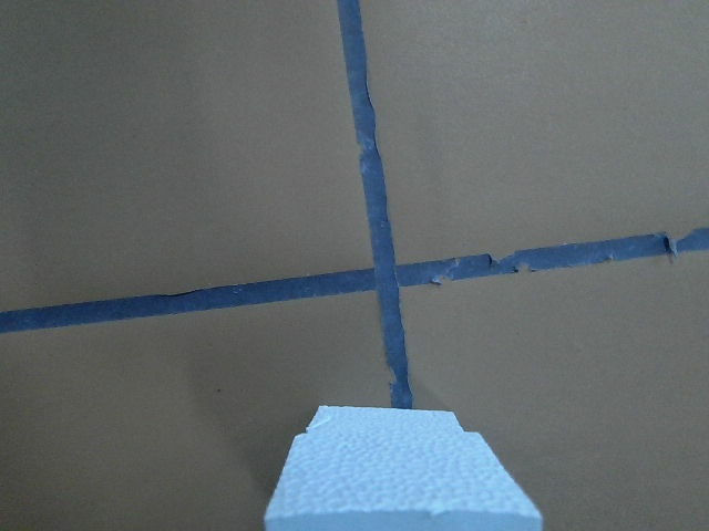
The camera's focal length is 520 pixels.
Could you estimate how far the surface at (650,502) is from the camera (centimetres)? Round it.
Roughly 22 centimetres.
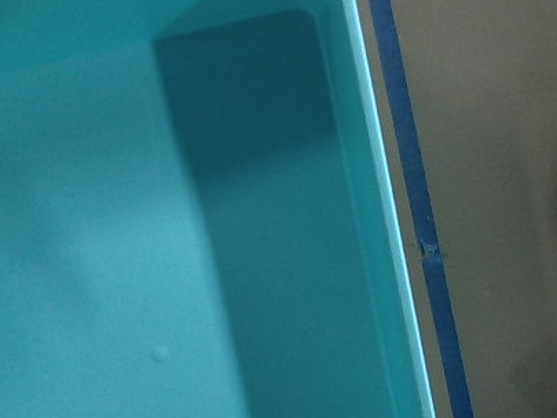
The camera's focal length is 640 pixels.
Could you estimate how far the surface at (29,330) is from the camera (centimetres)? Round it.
Roughly 33 centimetres.
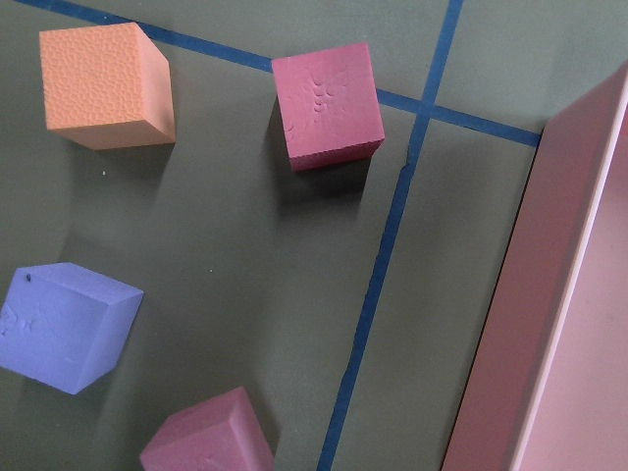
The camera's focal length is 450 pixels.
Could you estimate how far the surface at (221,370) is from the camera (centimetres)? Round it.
Roughly 33 centimetres.
